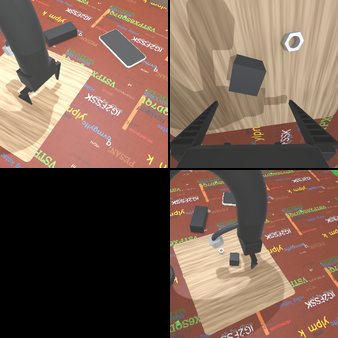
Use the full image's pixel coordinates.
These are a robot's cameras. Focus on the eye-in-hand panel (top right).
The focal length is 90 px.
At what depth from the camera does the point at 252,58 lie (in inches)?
4.01

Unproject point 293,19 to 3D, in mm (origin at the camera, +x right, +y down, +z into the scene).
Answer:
(37, -60, 84)

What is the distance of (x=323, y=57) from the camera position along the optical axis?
0.104 metres

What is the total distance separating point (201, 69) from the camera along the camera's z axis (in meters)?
0.106

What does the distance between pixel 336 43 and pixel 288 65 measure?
52 millimetres

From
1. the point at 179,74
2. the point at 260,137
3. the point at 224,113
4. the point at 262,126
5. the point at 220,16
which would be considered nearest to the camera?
the point at 220,16

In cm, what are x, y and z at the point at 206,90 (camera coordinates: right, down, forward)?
(-6.4, 0.9, 12.3)

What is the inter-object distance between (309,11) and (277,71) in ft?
0.202

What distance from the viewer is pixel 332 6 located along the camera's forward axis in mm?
80

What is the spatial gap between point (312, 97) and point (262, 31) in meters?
0.120

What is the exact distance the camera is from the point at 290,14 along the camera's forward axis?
0.082 meters

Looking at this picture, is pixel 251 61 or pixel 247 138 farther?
pixel 247 138

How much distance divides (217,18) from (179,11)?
3.1 centimetres

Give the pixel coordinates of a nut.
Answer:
[297, 42]

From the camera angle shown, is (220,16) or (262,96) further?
(262,96)

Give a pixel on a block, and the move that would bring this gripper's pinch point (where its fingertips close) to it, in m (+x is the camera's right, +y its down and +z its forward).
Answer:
(247, 75), offset (-0.005, -0.032, -0.042)

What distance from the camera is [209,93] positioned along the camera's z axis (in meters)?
0.126

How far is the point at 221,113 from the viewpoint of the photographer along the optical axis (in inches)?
5.85

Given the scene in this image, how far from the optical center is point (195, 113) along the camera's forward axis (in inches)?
5.77
